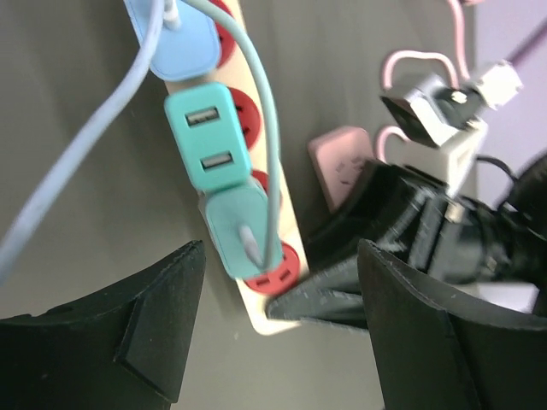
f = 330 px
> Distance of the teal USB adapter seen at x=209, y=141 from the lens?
5.1 in
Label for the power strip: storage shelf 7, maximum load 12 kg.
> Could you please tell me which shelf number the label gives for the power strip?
Shelf 7
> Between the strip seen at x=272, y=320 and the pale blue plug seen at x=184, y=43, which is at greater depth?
the strip
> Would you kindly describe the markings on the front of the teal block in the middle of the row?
Two rectangular USB ports
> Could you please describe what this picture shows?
A black robot hand reaches toward a tan power strip with red sockets, which holds pale blue and teal plugs with cables, while pink and white items lie nearby on a grey surface.
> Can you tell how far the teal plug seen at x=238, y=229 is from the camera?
5.9 in
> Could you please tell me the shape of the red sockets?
Round
